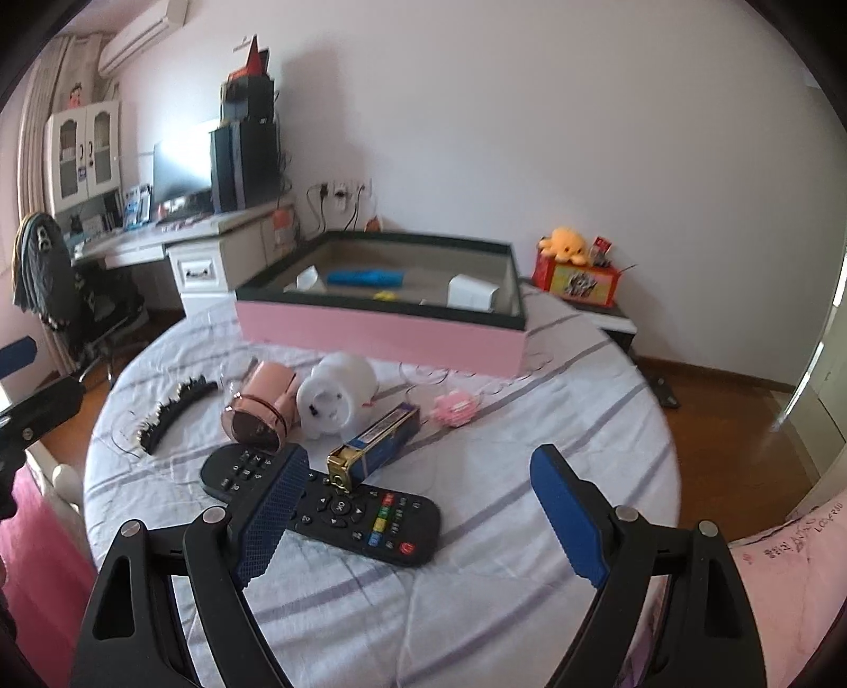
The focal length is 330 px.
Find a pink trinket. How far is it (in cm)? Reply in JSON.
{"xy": [455, 408], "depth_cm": 22.1}
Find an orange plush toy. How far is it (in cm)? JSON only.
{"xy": [566, 246], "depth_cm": 108.0}
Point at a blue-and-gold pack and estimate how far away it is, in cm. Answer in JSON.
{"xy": [376, 442], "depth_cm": 18.4}
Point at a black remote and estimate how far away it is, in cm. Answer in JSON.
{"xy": [365, 516], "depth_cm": 15.8}
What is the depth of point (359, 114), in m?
1.051
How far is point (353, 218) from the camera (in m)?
1.318
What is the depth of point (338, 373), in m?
0.200
